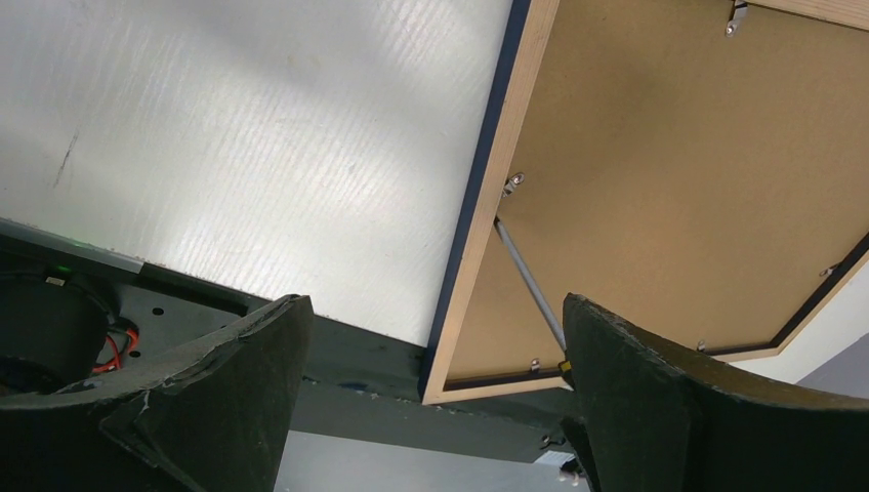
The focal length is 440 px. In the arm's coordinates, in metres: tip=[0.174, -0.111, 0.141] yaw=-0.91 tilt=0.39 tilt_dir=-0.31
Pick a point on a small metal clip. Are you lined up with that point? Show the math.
Small metal clip: pixel (512, 181)
Going straight down, the gripper lands at: (364, 151)
Offset right in the picture ~ 0.086 m
Offset up in the picture ~ -0.028 m
Picture right, in the arm's axes = (cos(yaw), sin(yaw)) = (cos(-0.91), sin(-0.91)) = (0.614, -0.790)
Picture up, in the arm's axes = (-sin(yaw), cos(yaw)) = (0.790, 0.614)
Move = offset right * picture right + offset up * picture up = 0.086 * (0.614, -0.790) + (-0.028) * (0.790, 0.614) = (0.031, -0.085) m
Goal = tip + move = (0.174, -0.111) + (0.031, -0.085) = (0.205, -0.196) m
Distance to move = sqrt(0.031**2 + (-0.085)**2) = 0.090 m
Lined up (within 0.02 m)? 0.090 >= 0.02, so no
